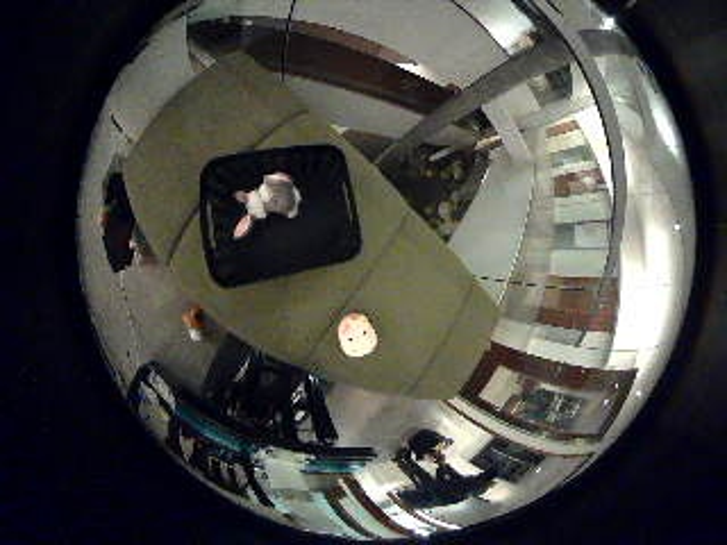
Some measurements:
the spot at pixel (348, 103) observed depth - 363.0 cm
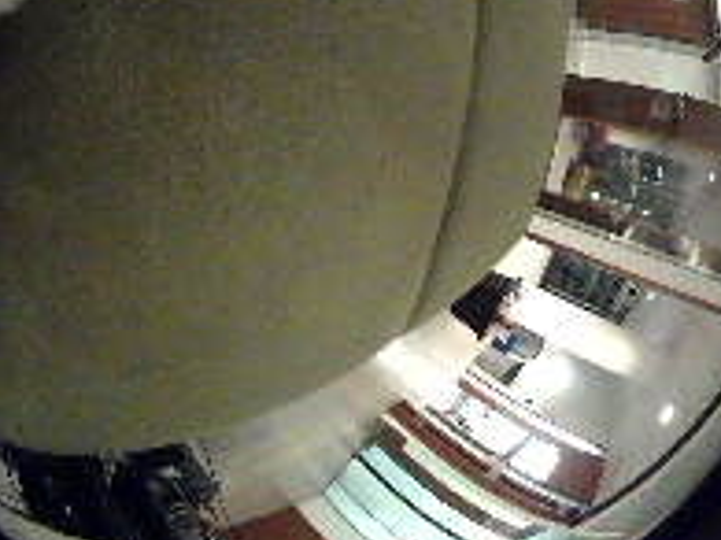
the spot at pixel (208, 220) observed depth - 12.6 cm
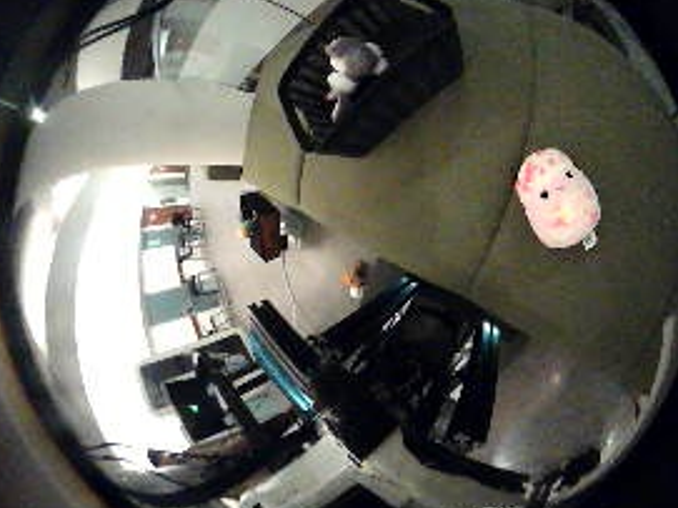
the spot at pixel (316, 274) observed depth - 137.1 cm
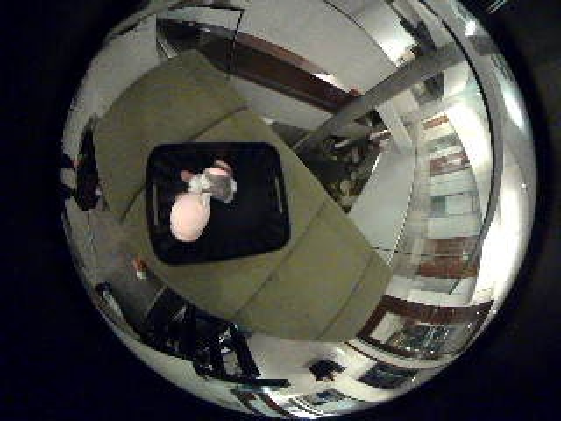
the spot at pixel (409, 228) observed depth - 189.3 cm
